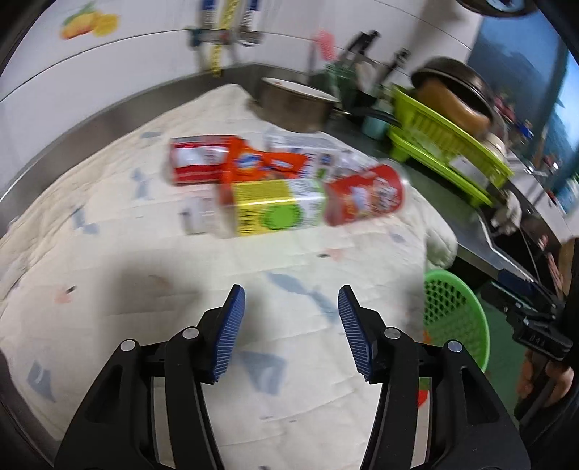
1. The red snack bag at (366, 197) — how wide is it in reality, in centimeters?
6.4 centimeters
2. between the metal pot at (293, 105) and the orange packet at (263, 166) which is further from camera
the metal pot
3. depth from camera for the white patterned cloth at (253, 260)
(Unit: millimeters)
241 millimeters
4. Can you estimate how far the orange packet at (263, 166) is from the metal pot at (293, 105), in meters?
0.244 meters
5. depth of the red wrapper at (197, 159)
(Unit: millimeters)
258 millimeters
